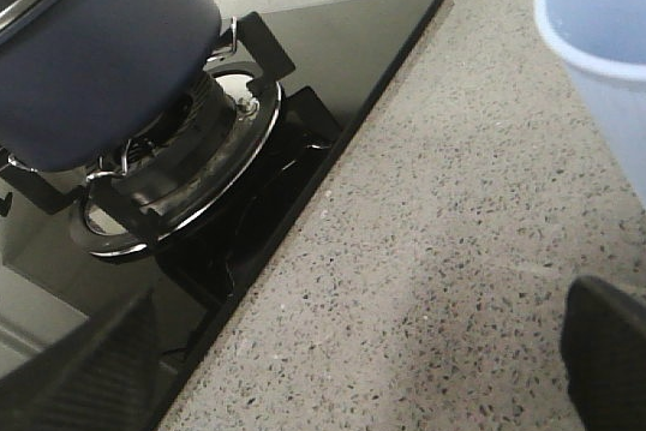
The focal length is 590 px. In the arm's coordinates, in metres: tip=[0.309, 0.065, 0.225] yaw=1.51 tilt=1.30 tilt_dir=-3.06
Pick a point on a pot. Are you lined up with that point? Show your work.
Pot: at (97, 27)
Where the gripper would land if lowered straight down: below the picture
Offset right in the picture ≈ -0.126 m
Offset up in the picture ≈ 0.203 m
Picture right, in the arm's axes = (cos(yaw), sin(yaw)) = (cos(1.51), sin(1.51)) = (0.061, 0.998)
Picture up, in the arm's axes = (-sin(yaw), cos(yaw)) = (-0.998, 0.061)
Move = offset right × picture right + offset up × picture up = -0.126 × (0.061, 0.998) + 0.203 × (-0.998, 0.061) = (-0.210, -0.113) m
Goal = tip + move = (0.309, 0.065) + (-0.210, -0.113) = (0.099, -0.048) m
Distance to move = √((-0.210)² + (-0.113)²) = 0.238 m
Lined up (within 0.02 m)? 0.238 ≥ 0.02, so no
